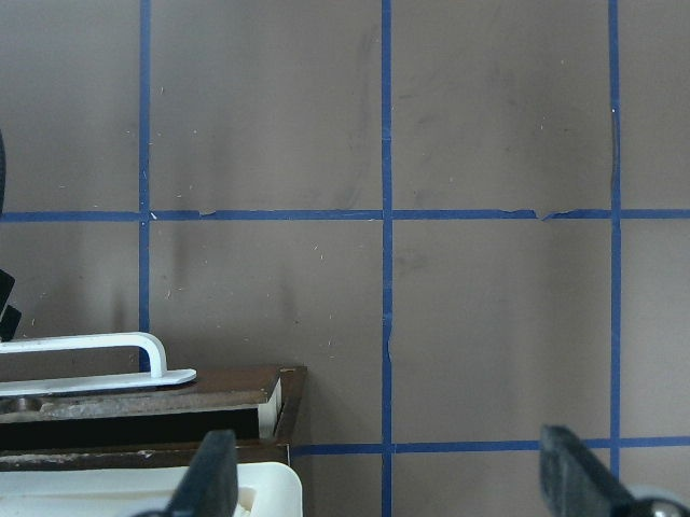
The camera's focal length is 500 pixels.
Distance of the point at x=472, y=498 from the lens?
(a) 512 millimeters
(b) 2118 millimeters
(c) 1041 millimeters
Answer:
a
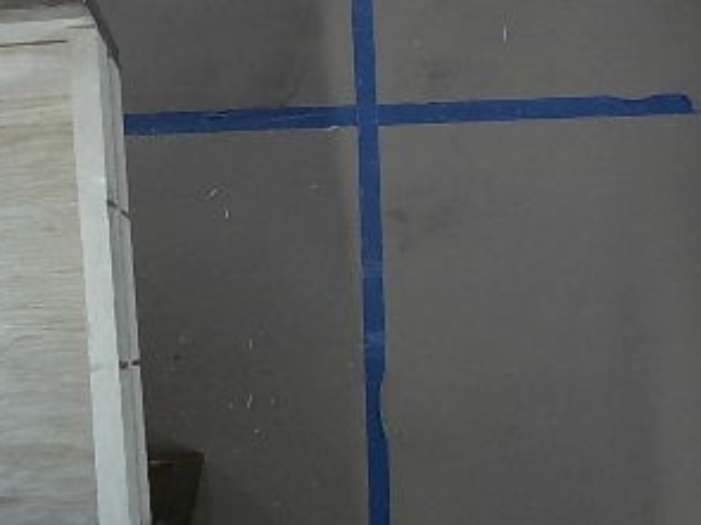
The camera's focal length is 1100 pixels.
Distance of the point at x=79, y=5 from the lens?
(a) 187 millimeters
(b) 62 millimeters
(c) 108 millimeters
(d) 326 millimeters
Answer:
d
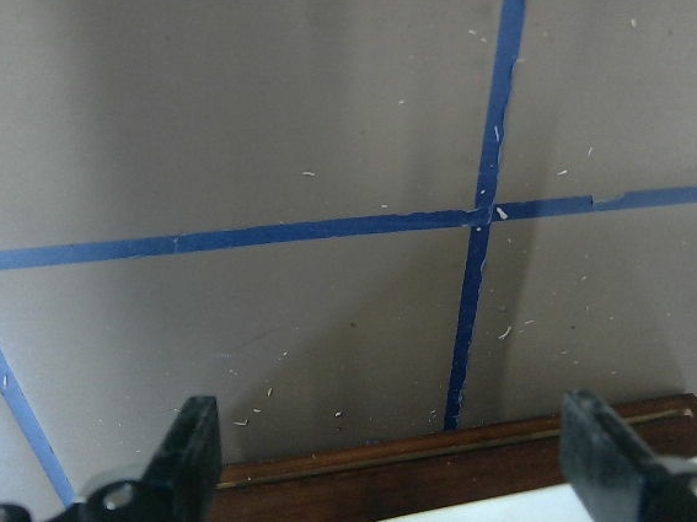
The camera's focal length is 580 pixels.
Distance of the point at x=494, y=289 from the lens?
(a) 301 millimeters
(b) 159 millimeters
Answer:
a
